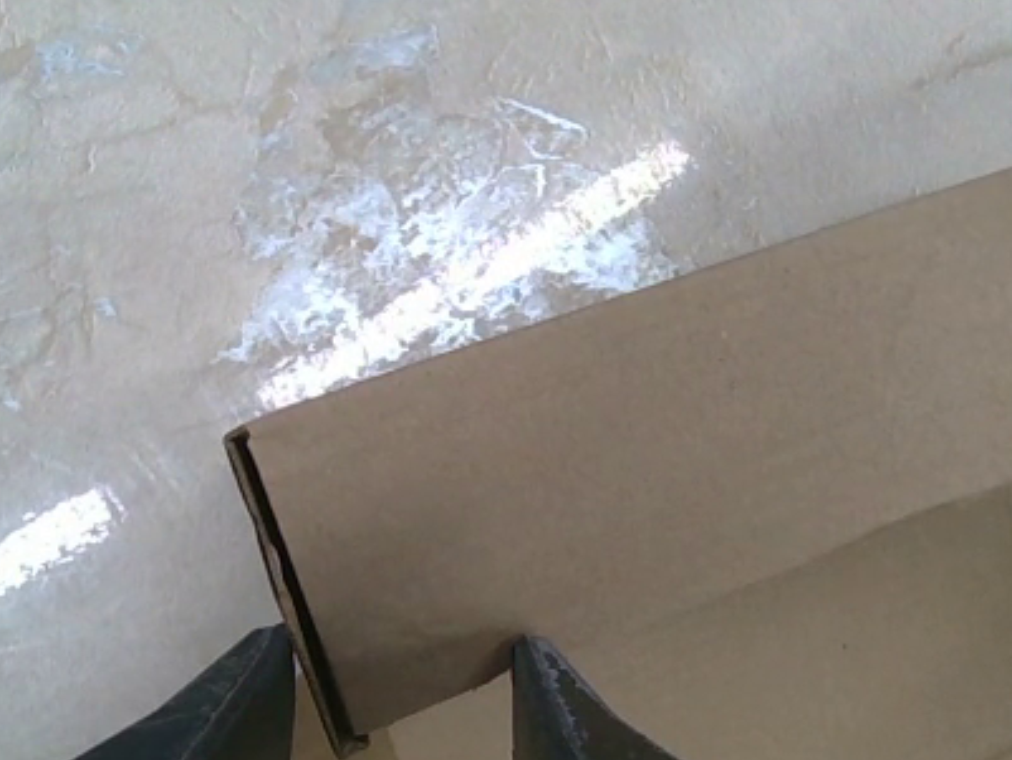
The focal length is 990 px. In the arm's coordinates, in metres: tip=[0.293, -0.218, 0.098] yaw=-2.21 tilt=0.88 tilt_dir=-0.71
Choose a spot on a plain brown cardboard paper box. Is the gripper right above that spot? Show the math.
Plain brown cardboard paper box: pixel (705, 480)
Going straight down, the gripper lands at: (401, 652)
Error right in the picture ≈ 0.045 m
Error up in the picture ≈ 0.026 m
Picture right, in the arm's axes = (cos(yaw), sin(yaw)) = (cos(-2.21), sin(-2.21)) = (-0.597, -0.803)
Picture up, in the arm's axes = (-sin(yaw), cos(yaw)) = (0.803, -0.597)
Move = error right × picture right + error up × picture up = 0.045 × (-0.597, -0.803) + 0.026 × (0.803, -0.597) = (-0.006, -0.052) m
Target = tip + move = (0.293, -0.218) + (-0.006, -0.052) = (0.287, -0.270) m
Length of the move = √((-0.006)² + (-0.052)²) = 0.052 m
Lined up (within 0.02 m)? 0.052 ≥ 0.02, so no
